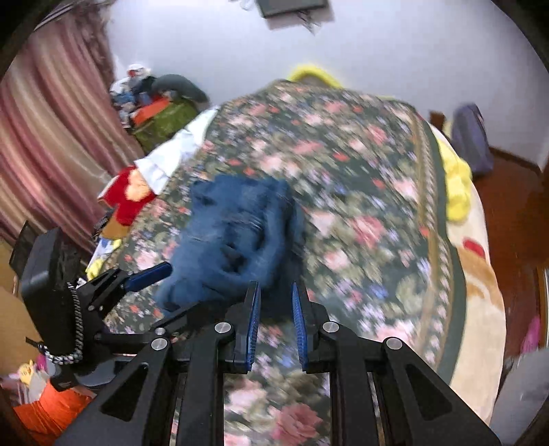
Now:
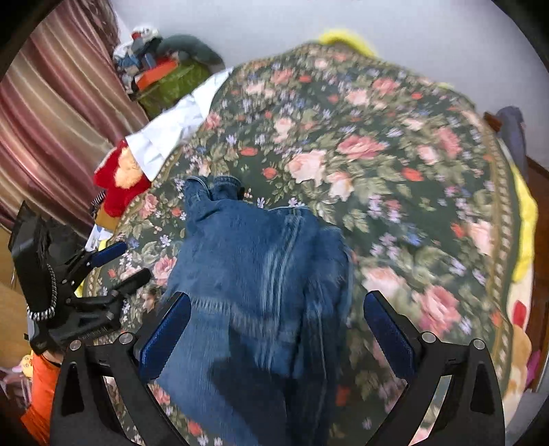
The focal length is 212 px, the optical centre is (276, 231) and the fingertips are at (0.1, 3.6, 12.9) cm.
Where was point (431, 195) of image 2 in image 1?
[355, 166]
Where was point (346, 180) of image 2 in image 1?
[297, 167]
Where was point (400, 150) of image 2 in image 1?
[335, 145]
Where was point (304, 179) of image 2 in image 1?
[269, 170]
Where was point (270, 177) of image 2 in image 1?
[249, 174]
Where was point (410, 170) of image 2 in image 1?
[341, 154]
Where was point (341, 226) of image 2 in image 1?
[292, 189]
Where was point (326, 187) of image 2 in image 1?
[284, 173]
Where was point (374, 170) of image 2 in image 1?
[314, 158]
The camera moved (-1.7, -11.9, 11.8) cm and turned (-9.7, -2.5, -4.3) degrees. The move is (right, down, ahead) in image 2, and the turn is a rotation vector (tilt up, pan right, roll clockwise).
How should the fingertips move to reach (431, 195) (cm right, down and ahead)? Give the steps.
Same point in image 1: (355, 166)
Lens distortion: significant, but it mostly cancels in the depth
With the camera's turn undone = (355, 166) rotated by (9.7, 2.5, 4.3) degrees = (378, 130)
Disparity in y = 130 - 195 = -65 px
Pixels from centre = 130 - 231 = -101 px
Depth = (focal length * move down - pixels from centre * move ahead) / disparity = (212 * (-11.9) - (-101) * 11.8) / (-65) = (-2522.8 - (-1191.8)) / (-65) = -1331 / (-65) = 20.5 cm
Right of the camera ≈ 18.9 cm
Down from the camera ≈ -4.5 cm
From the fingertips = (right, down, depth) - fingertips = (18.9, -4.5, 20.5) - (0.1, 3.6, 12.9) = (18.8, -8.1, 7.6) cm
Between the fingers? no
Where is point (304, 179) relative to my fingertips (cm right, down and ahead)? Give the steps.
Same point in image 1: (269, 170)
Lens distortion: small
With the camera's turn undone = (269, 170) rotated by (9.7, 2.5, 4.3) degrees = (284, 129)
Disparity in y = 129 - 179 = -50 px
Pixels from centre = 129 - 231 = -102 px
Depth = (focal length * move down - pixels from centre * move ahead) / disparity = (212 * (-11.9) - (-102) * 11.8) / (-50) = (-2522.8 - (-1203.6)) / (-50) = -1319.2 / (-50) = 26.4 cm
Right of the camera ≈ 3.5 cm
Down from the camera ≈ -6.7 cm
From the fingertips = (right, down, depth) - fingertips = (3.5, -6.7, 26.4) - (0.1, 3.6, 12.9) = (3.4, -10.3, 13.5) cm
Between the fingers? no
